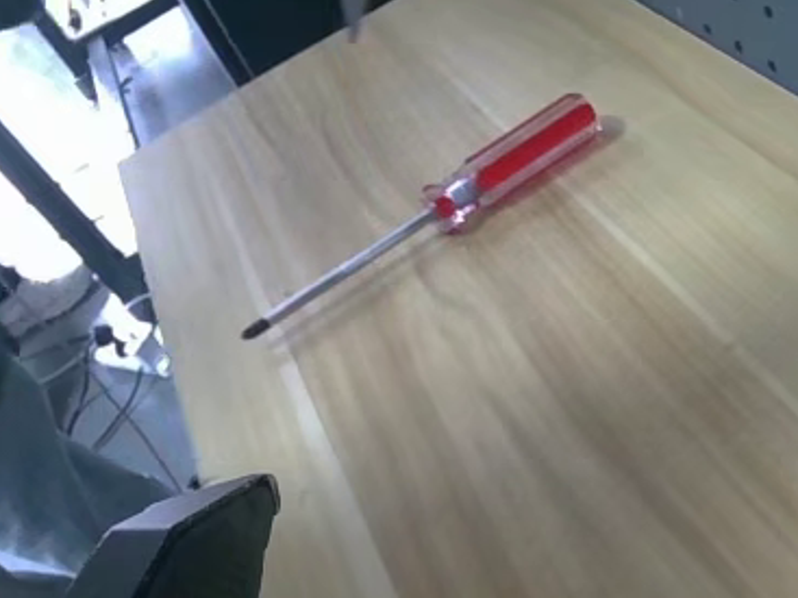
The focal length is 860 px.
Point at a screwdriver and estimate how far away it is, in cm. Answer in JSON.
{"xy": [557, 131], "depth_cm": 37.3}
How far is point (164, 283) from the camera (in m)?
0.434
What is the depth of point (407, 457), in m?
0.312
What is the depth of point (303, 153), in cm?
47.0
